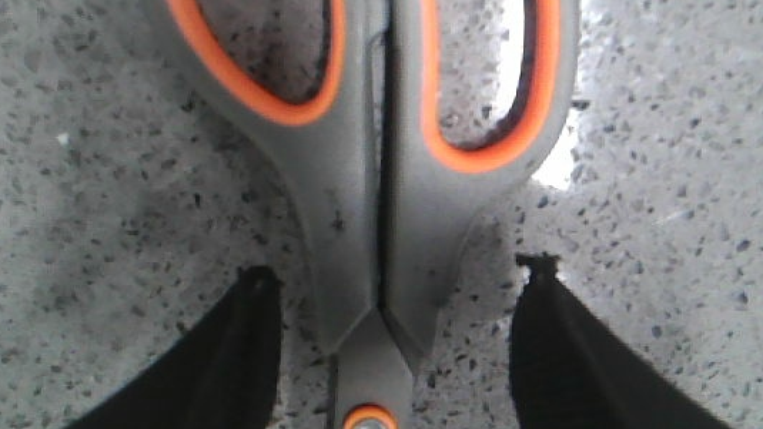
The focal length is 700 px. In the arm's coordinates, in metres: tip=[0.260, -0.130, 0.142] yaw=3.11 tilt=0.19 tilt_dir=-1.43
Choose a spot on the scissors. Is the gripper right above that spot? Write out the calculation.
Scissors: at (341, 170)
Where the gripper would land: (400, 282)
Error right in the picture ≈ -0.012 m
Error up in the picture ≈ 0.022 m
Picture right, in the arm's axes = (cos(yaw), sin(yaw)) = (cos(3.11), sin(3.11)) = (-1.000, 0.032)
Picture up, in the arm's axes = (-sin(yaw), cos(yaw)) = (-0.032, -1.000)
Move = error right × picture right + error up × picture up = -0.012 × (-1.000, 0.032) + 0.022 × (-0.032, -1.000) = (0.011, -0.022) m
Target = tip + move = (0.260, -0.130) + (0.011, -0.022) = (0.271, -0.152) m
Distance to move = √(0.011² + (-0.022)²) = 0.025 m
Lined up (within 0.02 m)? 0.025 ≥ 0.02, so no
